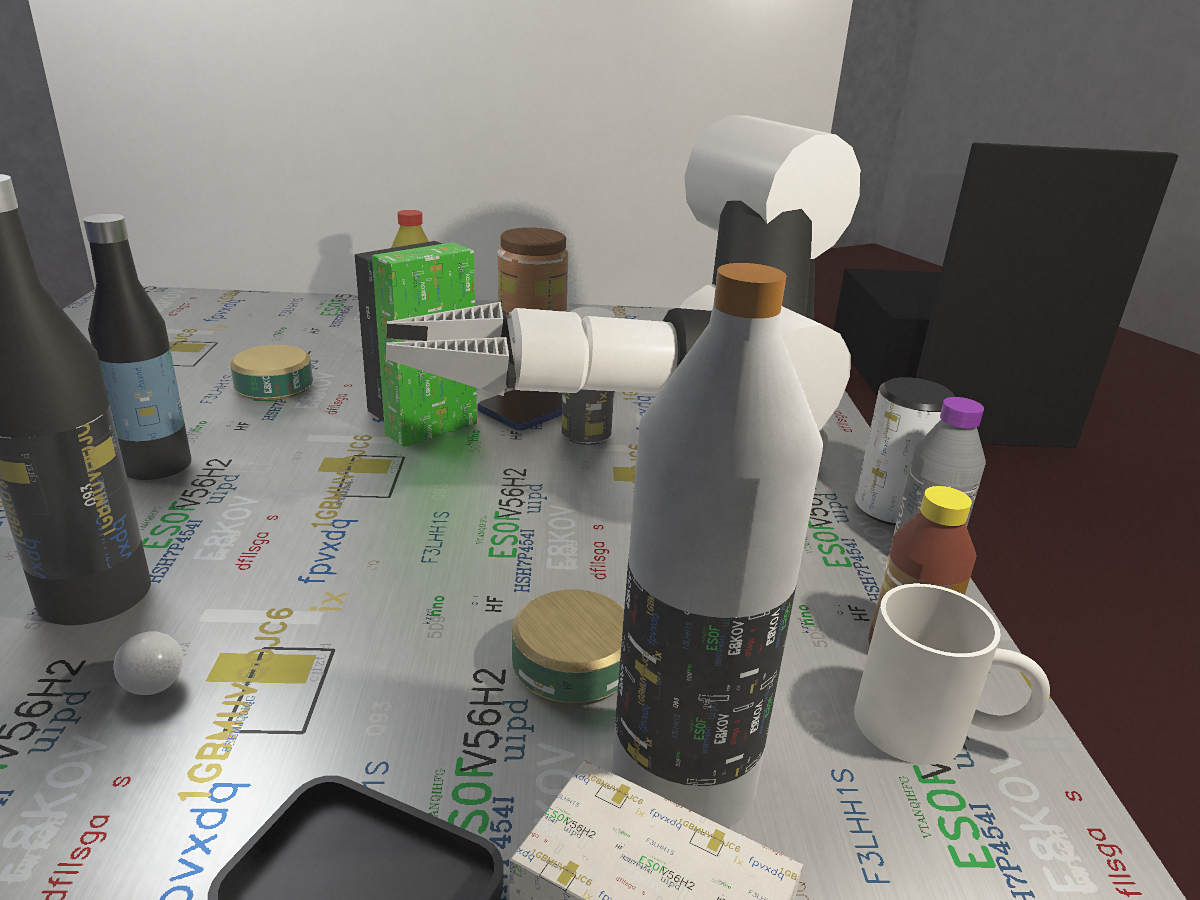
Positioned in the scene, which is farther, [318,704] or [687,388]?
[318,704]

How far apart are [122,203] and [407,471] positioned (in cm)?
71.6

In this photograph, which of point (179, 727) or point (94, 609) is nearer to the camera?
point (179, 727)

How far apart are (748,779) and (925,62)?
15.221ft

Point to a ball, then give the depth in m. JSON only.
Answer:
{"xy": [148, 663], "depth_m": 0.540}

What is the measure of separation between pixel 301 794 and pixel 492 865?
116 millimetres

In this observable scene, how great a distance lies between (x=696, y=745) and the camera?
45.4cm

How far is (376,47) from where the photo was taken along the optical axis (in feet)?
3.700

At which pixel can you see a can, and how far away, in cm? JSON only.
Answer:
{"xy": [896, 442], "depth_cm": 75.2}

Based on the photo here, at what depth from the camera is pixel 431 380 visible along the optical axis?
2.837ft

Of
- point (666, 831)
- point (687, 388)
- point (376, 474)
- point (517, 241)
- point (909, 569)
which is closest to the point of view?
point (687, 388)

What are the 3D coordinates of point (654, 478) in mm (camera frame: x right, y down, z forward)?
(25, 13, 401)

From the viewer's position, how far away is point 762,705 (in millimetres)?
458

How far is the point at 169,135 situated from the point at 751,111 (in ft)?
2.589

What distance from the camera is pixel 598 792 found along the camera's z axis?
445 millimetres

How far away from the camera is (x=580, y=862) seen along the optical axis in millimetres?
409

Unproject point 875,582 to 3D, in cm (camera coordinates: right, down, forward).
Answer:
(22.6, 10.9, 71.0)

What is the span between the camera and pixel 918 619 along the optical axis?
22.52 inches

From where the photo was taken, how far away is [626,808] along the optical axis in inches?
17.20
